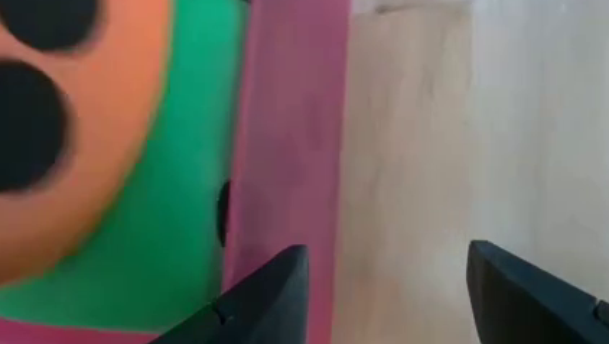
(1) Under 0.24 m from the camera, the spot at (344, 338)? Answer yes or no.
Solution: Yes.
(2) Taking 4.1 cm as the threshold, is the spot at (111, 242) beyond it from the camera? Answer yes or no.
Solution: Yes.
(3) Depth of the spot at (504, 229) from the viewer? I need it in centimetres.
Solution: About 12.9 cm from the camera.
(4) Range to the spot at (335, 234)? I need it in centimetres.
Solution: About 15.0 cm from the camera.
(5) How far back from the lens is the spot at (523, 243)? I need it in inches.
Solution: Roughly 5.0 in from the viewpoint.
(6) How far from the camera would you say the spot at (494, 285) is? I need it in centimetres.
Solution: About 8.6 cm.
